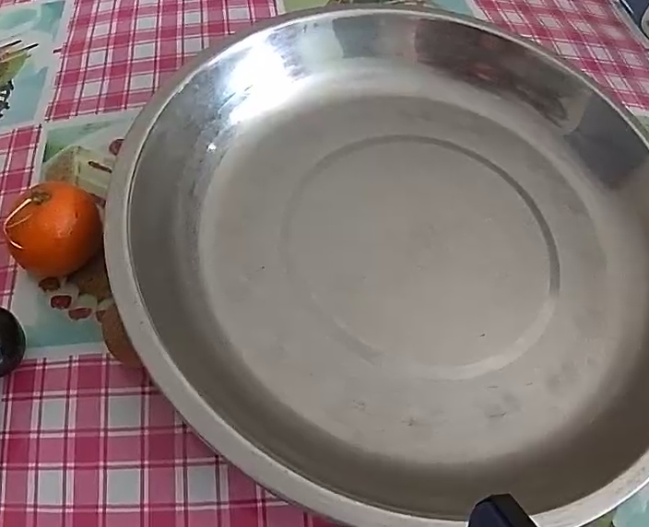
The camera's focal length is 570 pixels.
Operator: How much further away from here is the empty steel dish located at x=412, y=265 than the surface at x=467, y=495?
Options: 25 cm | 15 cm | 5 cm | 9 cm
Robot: 5 cm
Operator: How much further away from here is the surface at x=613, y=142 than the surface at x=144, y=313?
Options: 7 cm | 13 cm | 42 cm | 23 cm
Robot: 7 cm
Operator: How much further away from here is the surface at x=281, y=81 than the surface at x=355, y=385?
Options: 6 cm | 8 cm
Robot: 6 cm
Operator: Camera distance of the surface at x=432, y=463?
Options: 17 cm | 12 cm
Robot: 17 cm
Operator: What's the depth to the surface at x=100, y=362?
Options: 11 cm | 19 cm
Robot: 19 cm
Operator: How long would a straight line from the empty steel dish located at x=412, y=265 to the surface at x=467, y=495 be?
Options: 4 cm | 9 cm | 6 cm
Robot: 9 cm
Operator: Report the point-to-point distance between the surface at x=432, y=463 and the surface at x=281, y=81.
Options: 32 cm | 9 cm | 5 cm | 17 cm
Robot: 17 cm
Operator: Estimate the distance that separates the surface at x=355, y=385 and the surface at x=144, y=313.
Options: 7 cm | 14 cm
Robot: 7 cm
